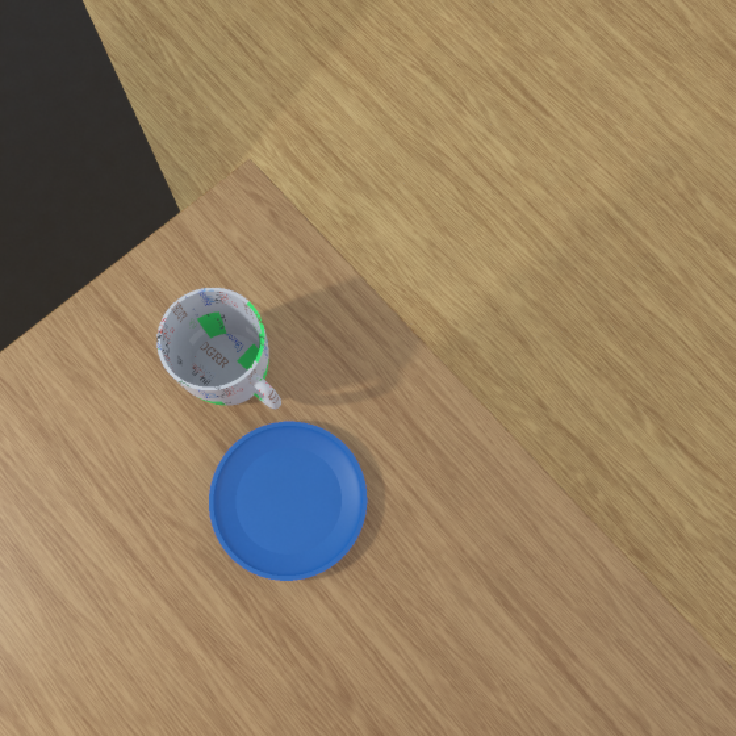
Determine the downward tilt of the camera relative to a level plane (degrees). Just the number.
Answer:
76
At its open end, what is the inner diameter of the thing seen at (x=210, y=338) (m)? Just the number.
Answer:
0.082
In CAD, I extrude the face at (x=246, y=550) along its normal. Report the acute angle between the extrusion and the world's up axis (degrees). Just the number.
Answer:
24
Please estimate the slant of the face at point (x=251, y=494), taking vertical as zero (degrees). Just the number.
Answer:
90
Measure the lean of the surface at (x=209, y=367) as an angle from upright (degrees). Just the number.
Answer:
90
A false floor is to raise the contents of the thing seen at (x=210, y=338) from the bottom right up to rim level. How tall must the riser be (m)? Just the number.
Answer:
0.099
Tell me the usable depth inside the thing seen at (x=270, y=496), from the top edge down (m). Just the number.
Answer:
0.010
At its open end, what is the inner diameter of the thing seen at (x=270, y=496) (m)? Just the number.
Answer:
0.133
